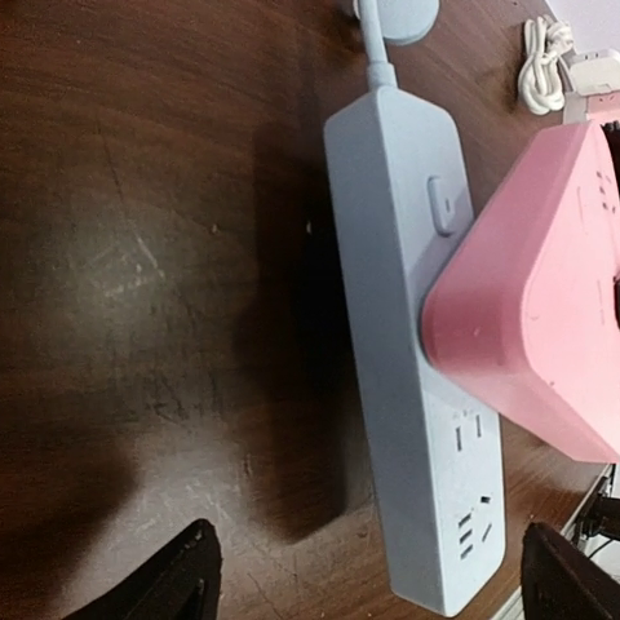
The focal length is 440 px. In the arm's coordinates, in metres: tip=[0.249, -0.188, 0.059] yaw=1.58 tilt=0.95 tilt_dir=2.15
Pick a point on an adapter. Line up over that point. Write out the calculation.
Adapter: at (550, 310)
Where the gripper would land: (237, 488)
Offset right in the image ≈ 0.036 m
Offset up in the image ≈ 0.057 m
Image right, in the arm's axes = (cos(yaw), sin(yaw)) = (cos(1.58), sin(1.58)) = (-0.009, 1.000)
Image up, in the arm's axes = (-sin(yaw), cos(yaw)) = (-1.000, -0.009)
Move = offset right * image right + offset up * image up = 0.036 * (-0.009, 1.000) + 0.057 * (-1.000, -0.009) = (-0.057, 0.035) m
New position = tip + move = (0.249, -0.188) + (-0.057, 0.035) = (0.192, -0.153) m
Length of the move = sqrt((-0.057)^2 + 0.035^2) = 0.067 m
Lined up to begin with (within 0.02 m)? 0.067 >= 0.02, so no
